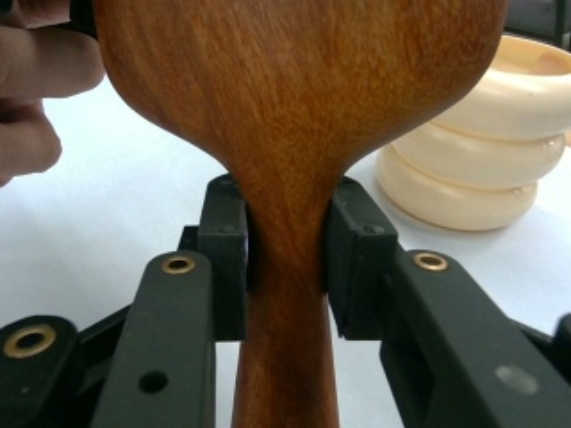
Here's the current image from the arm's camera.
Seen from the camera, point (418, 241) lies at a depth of 251 mm.
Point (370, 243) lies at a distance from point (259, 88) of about 39 mm.
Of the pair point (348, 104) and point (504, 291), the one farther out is point (504, 291).
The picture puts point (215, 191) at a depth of 95 mm.
